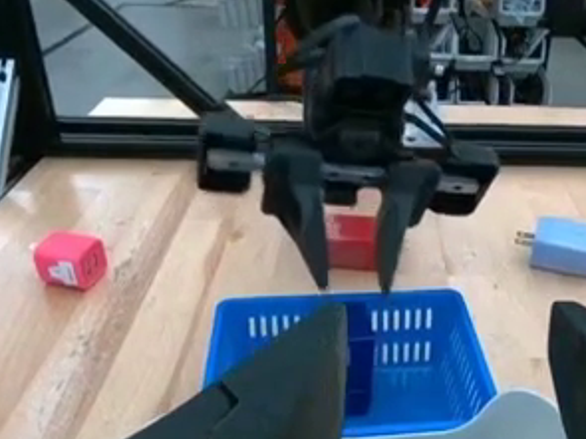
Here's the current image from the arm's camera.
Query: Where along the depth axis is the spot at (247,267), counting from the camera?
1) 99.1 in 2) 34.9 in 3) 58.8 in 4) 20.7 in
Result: 4)
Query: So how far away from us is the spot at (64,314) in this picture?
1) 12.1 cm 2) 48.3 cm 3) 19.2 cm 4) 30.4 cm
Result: 2)
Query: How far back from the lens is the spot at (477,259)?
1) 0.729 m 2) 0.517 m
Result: 2)
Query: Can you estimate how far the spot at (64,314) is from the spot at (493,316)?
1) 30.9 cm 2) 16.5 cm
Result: 1)
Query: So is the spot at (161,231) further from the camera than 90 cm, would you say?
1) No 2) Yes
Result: 1)
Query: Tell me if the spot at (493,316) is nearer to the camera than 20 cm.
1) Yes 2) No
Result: 2)
